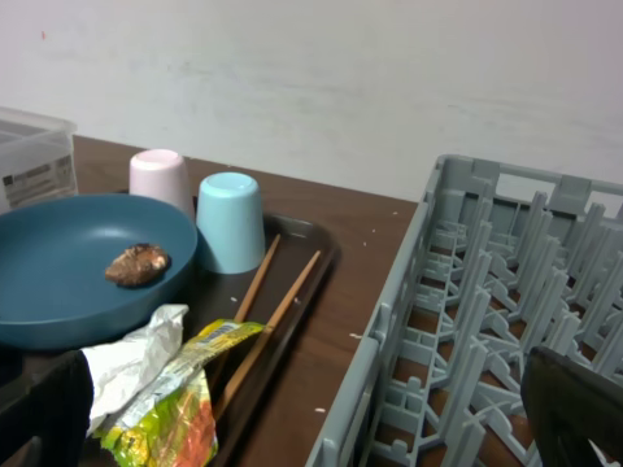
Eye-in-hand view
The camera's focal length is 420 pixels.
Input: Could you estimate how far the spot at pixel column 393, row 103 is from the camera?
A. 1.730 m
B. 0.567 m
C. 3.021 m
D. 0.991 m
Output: B. 0.567 m
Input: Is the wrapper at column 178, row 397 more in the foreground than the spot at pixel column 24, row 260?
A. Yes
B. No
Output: A. Yes
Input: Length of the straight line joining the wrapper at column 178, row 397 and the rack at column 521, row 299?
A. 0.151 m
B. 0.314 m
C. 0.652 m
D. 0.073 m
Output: B. 0.314 m
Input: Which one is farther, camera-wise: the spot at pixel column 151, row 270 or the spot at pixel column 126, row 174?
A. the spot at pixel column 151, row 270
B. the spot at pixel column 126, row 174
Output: B. the spot at pixel column 126, row 174
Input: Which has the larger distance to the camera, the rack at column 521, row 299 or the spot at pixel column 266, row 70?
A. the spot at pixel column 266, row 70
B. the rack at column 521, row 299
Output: A. the spot at pixel column 266, row 70
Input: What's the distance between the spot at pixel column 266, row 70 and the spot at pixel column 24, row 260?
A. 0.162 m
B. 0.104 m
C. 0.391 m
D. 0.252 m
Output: C. 0.391 m
